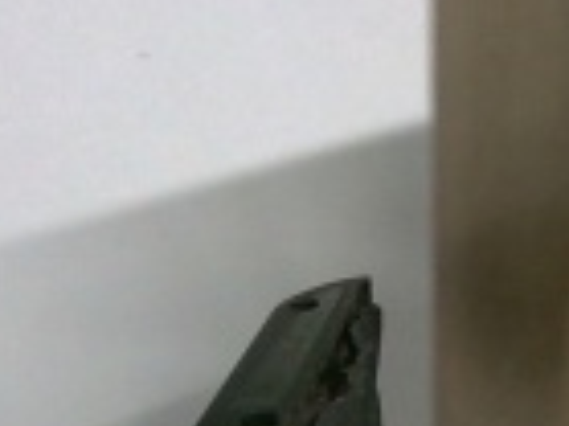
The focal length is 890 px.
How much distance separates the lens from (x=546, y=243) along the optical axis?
0.267ft

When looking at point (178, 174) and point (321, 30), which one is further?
point (321, 30)

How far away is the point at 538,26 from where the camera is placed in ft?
0.216

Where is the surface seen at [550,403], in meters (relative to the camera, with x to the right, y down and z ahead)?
(0.024, 0.017, 0.079)

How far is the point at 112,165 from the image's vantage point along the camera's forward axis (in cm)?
18.8

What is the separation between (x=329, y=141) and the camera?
0.648 feet

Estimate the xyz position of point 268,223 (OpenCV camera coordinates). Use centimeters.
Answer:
(-0.3, 0.2, 18.2)

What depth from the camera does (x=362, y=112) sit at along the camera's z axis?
0.205 metres

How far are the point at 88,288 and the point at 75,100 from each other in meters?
0.047

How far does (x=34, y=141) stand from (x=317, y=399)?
0.412 feet

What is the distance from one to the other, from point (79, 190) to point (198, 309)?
34 mm

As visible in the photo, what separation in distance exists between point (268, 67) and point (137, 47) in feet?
0.091

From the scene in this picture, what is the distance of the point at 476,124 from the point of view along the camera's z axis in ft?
0.249

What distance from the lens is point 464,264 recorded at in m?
0.084

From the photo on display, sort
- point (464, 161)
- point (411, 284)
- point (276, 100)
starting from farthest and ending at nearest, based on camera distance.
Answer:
point (276, 100) → point (411, 284) → point (464, 161)

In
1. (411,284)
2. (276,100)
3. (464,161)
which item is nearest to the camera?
(464,161)

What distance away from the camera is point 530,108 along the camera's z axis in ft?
0.228

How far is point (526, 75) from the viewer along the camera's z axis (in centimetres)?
6.9

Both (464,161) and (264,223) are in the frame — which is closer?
(464,161)

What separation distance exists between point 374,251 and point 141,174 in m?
0.048

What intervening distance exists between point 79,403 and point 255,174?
0.060 meters

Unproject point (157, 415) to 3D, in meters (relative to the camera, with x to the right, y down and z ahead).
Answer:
(-0.021, 0.034, 0.154)
